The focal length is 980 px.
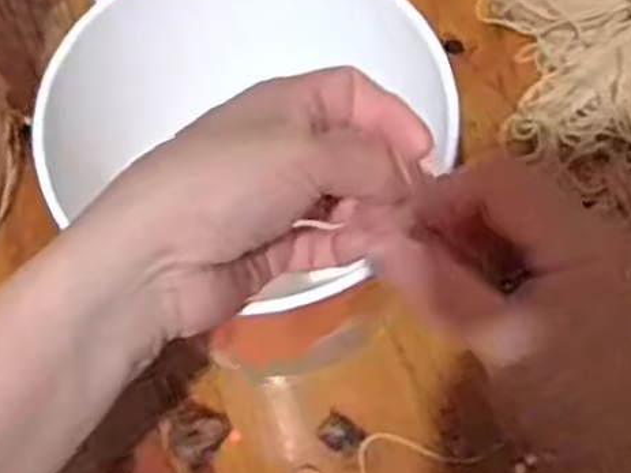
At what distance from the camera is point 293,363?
0.47 m

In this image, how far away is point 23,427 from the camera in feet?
0.96

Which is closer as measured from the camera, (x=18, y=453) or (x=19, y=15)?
(x=18, y=453)

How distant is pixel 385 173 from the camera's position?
1.072 feet

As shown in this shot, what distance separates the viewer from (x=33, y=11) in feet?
1.83

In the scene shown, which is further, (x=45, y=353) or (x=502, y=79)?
(x=502, y=79)

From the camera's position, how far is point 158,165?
0.984ft

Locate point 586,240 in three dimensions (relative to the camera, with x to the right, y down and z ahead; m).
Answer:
(0.132, 0.002, 0.484)

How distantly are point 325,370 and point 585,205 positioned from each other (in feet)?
0.50

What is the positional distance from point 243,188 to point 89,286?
0.180ft

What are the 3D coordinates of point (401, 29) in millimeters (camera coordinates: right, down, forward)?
(34, -82, 390)

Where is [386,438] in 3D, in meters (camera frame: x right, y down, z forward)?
(0.033, 0.093, 0.456)

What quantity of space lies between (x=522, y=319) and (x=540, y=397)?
3.7cm

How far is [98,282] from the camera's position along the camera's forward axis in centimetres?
29.2

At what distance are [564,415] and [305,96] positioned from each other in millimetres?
223

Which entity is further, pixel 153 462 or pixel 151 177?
pixel 153 462

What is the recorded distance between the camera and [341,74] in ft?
1.18

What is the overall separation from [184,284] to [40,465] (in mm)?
70

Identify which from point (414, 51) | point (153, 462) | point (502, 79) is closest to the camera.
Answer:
point (414, 51)

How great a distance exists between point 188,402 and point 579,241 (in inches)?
8.07

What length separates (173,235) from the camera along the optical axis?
0.958ft

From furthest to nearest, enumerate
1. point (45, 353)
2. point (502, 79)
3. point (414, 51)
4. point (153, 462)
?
point (502, 79), point (153, 462), point (414, 51), point (45, 353)

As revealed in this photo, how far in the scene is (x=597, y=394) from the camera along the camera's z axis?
18.52 inches
